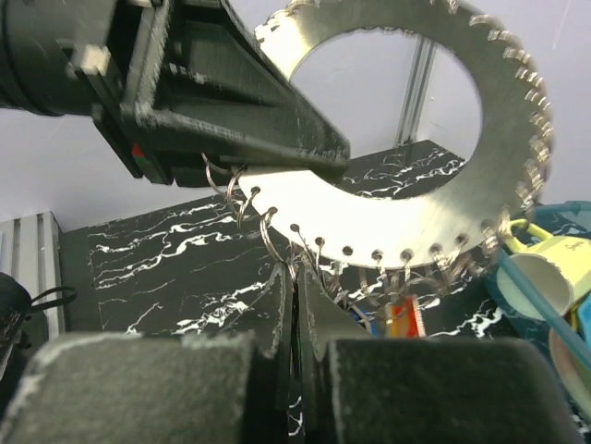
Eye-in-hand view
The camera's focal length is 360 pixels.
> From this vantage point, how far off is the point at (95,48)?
0.115 metres
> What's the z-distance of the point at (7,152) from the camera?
0.488 metres
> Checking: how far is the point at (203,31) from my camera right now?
0.149 metres
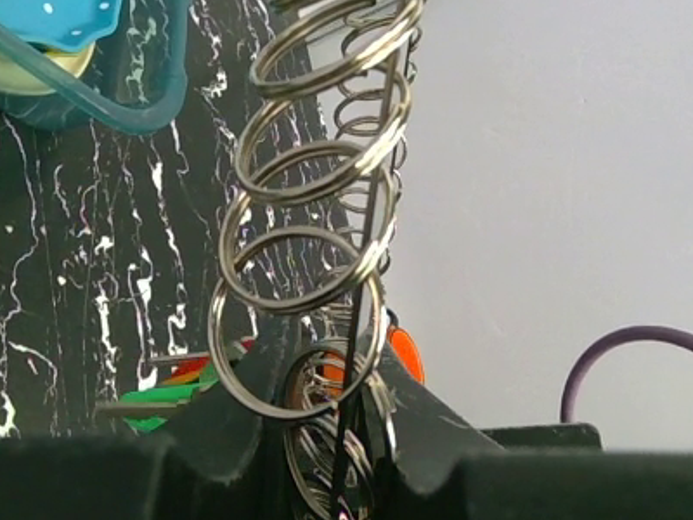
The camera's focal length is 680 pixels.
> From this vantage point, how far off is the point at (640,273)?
0.804 metres
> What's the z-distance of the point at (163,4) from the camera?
0.536 metres
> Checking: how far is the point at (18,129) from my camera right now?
0.455 metres
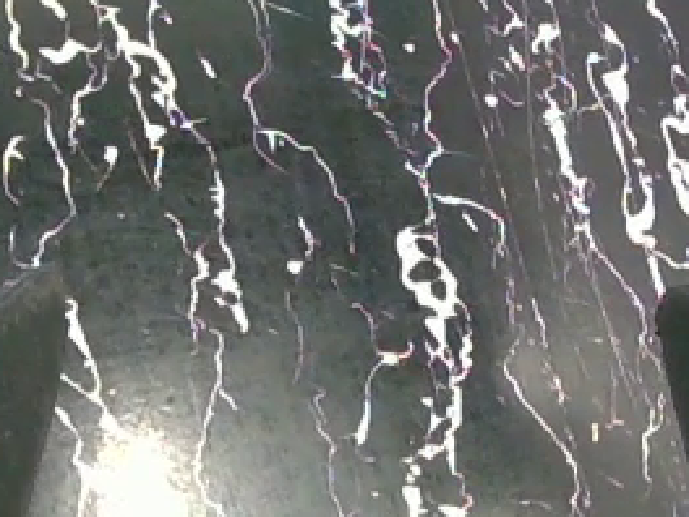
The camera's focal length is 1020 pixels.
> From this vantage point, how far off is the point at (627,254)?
0.510 metres
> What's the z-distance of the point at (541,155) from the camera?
0.502 metres
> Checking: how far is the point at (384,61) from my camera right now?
0.479 metres
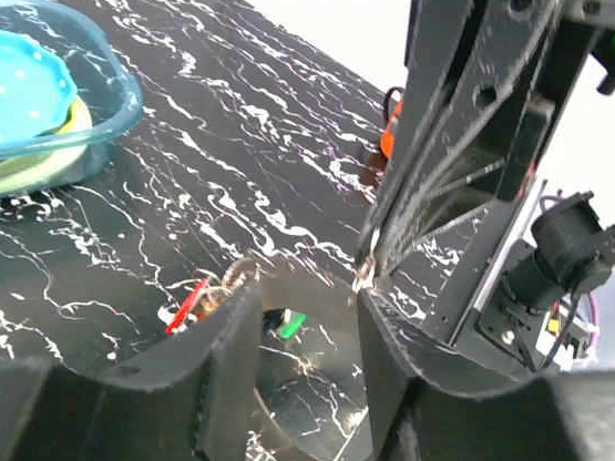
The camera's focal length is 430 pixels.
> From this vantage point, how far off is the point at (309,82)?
0.724 metres
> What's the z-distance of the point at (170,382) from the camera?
0.063 metres
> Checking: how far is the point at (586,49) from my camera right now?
0.163 metres
